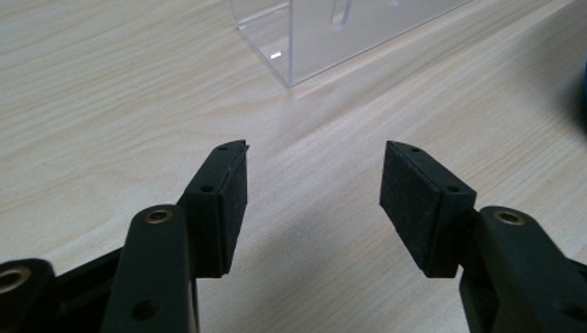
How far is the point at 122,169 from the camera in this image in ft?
0.485

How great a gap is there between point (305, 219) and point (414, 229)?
0.059m

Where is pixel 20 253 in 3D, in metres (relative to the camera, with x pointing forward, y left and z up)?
(0.128, 0.115, -0.037)

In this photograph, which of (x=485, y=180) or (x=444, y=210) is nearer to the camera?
(x=444, y=210)

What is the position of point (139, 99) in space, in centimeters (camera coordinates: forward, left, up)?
(17.0, 8.6, 3.8)

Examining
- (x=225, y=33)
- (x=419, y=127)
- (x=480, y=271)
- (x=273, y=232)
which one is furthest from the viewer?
(x=225, y=33)

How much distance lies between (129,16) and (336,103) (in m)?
0.154

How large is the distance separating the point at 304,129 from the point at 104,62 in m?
0.129

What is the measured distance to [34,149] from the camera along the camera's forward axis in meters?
0.153

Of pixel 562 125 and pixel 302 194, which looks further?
pixel 562 125

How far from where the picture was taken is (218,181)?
79mm

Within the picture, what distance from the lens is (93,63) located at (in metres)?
0.182

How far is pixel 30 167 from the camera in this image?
148mm

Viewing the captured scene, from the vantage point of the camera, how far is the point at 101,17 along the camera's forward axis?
0.203m

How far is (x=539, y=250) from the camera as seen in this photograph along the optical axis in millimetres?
60

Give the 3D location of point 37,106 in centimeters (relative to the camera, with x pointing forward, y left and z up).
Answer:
(16.6, 14.0, 3.3)

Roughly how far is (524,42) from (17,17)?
334mm

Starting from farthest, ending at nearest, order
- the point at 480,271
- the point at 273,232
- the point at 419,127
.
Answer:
the point at 419,127, the point at 273,232, the point at 480,271

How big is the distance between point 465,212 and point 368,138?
8.7cm

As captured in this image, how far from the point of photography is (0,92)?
0.559ft

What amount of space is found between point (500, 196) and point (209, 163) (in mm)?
133

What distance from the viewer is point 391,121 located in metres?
0.164

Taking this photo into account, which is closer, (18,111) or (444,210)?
(444,210)
